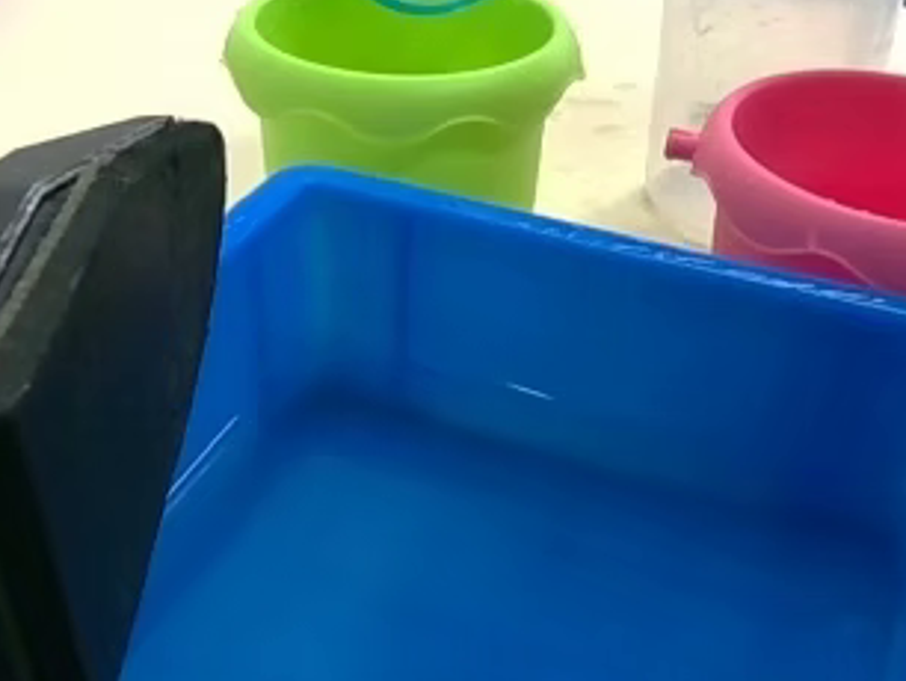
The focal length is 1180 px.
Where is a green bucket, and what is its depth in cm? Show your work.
Position in the image: (439, 102)
Endpoints: (227, 56), (555, 104)
Size in pixels = √((555 - 227)² + (104 - 56)²) = 331 px
Physical size ≈ 10.5 cm
Depth = focal length × physical size / size in pixels = 1180 × 10.5 / 331 = 37.4 cm
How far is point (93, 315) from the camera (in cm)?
6.8
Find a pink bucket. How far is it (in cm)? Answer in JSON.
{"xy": [842, 173], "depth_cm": 39.8}
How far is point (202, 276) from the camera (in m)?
0.094
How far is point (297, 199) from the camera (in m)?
0.317
